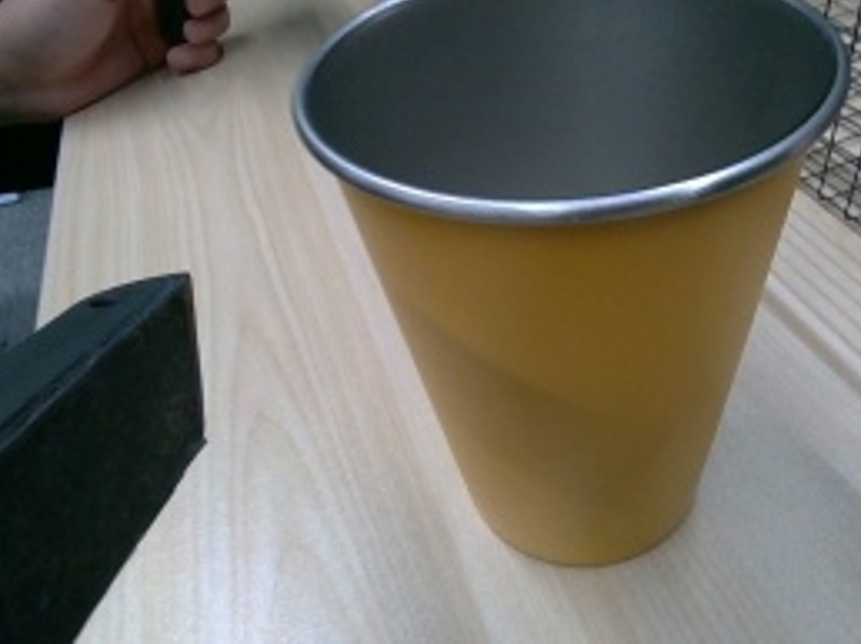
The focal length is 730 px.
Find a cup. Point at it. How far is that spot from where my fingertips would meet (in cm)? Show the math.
Where the fingertips would meet: at (536, 285), depth ~ 11.2 cm
Cup: at (565, 111), depth ~ 16.2 cm
Forward = object depth - fingertip depth = 16.2 - 11.2 = 5.0 cm
Right of the fingertips ~ 1.0 cm
Down from the fingertips ~ -3.6 cm
Total distance = sqrt(forward**2 + right**2 + down**2) = sqrt(5.0**2 + 1.0**2 + (-3.6)**2) = 6.2 cm
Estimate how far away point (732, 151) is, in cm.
14.4
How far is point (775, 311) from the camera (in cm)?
21.8
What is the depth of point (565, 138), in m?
0.165
